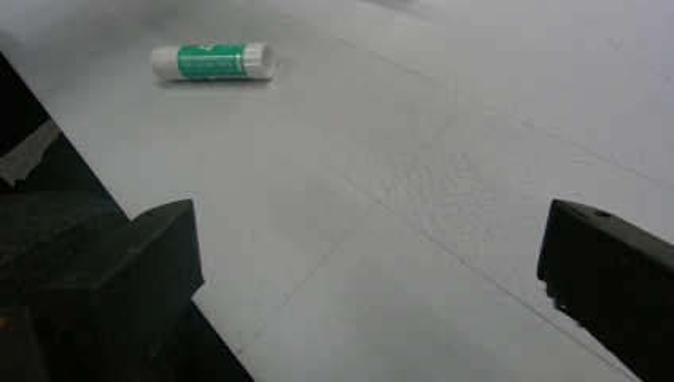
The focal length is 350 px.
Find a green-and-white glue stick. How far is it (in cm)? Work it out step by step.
Position in the image: (213, 62)
Edge pixels: (151, 64), (274, 60)
Size in pixels = sqrt((274 - 151)**2 + (64 - 60)**2) = 123 px
Actual size ~ 9.8 cm
Depth = focal length * actual size / size in pixels = 350 * 9.8 / 123 = 27.9 cm
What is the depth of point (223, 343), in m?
0.175
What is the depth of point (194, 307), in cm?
18.7
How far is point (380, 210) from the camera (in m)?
0.194
